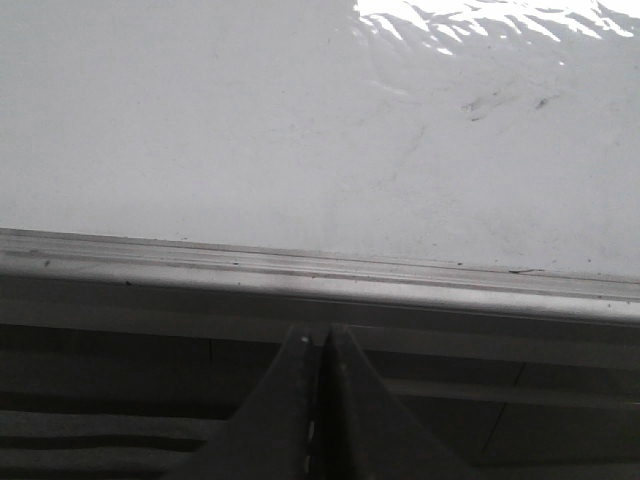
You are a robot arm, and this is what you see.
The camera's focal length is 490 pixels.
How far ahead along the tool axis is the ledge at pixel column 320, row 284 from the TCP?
I'd say 77 millimeters.

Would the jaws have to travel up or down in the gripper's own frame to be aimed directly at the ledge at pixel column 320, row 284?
It's down in the gripper's frame.

